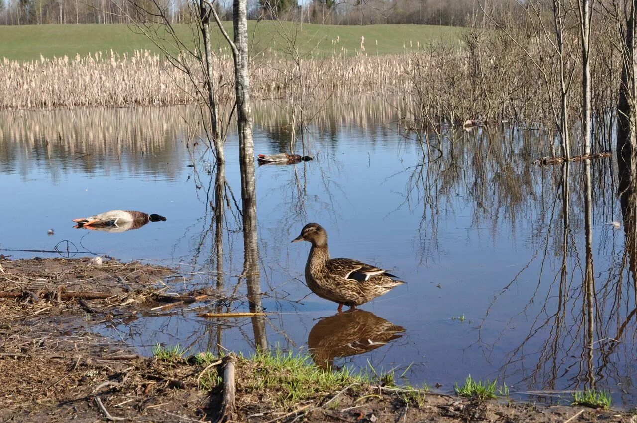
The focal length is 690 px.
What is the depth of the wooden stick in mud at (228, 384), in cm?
348.0
